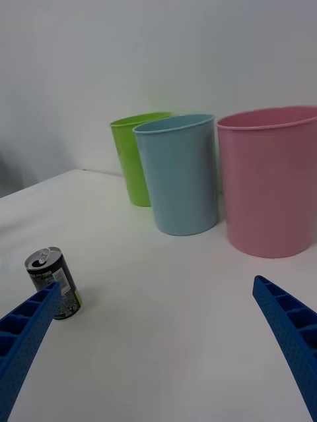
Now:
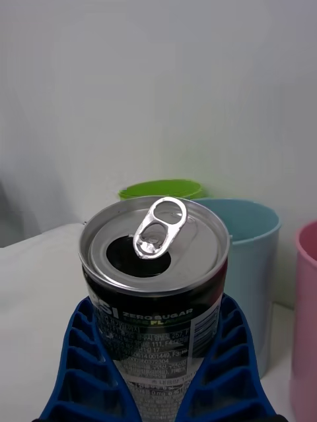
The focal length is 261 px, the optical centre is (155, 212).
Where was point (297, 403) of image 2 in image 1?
[225, 227]
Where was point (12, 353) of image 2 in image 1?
[43, 239]
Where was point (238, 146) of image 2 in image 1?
[193, 77]
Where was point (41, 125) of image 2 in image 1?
[32, 81]
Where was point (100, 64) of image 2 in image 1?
[82, 18]
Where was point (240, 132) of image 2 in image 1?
[193, 66]
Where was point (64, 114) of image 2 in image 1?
[54, 68]
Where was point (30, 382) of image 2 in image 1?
[60, 248]
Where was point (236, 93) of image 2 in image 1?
[188, 35]
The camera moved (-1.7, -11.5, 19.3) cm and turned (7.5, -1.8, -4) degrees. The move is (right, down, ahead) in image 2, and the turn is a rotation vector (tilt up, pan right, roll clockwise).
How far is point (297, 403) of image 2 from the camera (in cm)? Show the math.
In image 1: (225, 227)
Lens distortion: small
Corrected for the turn = (225, 227) rotated by (-7.5, 1.8, 4) degrees = (233, 267)
Disparity in y = 267 − 403 = -136 px
Pixels from centre = 267 − 212 = 55 px
Depth = (focal length × move down − pixels from centre × move ahead) ÷ disparity = (261 × (-11.5) − 55 × 19.3) ÷ (-136) = (-3001.5 − 1061.5) ÷ (-136) = -4063 ÷ (-136) = 29.9 cm
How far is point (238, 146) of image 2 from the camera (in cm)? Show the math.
In image 1: (193, 77)
Lens distortion: small
Corrected for the turn = (193, 77) rotated by (-7.5, 1.8, 4) degrees = (207, 120)
Disparity in x = 207 − 238 = -31 px
Pixels from centre = 207 − 155 = 52 px
Depth = (focal length × move right − pixels from centre × move ahead) ÷ disparity = (261 × (-1.7) − 52 × 19.3) ÷ (-31) = (-443.7 − 1003.6) ÷ (-31) = -1447.3 ÷ (-31) = 46.7 cm
